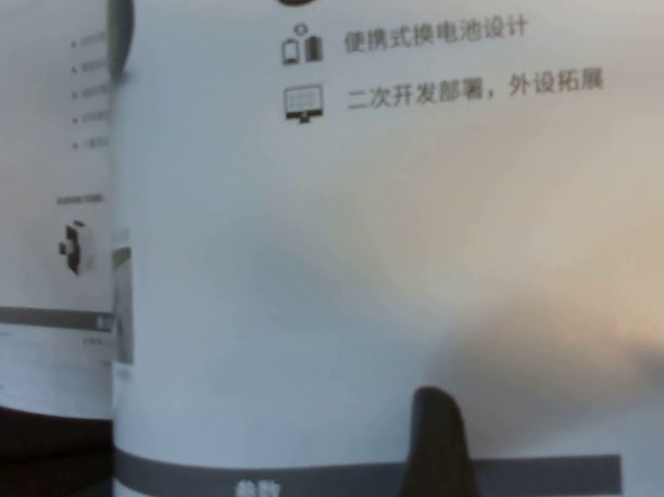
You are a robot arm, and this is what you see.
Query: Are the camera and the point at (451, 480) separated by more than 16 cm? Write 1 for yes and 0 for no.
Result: 0
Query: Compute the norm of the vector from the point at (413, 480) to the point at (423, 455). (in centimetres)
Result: Roughly 0.6 cm in a straight line.
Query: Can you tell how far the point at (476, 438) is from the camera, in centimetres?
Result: Roughly 11.8 cm.
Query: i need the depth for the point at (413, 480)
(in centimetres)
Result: The point at (413, 480) sits about 8.5 cm away.
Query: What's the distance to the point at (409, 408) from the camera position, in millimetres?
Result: Roughly 120 mm.
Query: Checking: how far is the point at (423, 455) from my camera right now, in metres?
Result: 0.091 m or so.
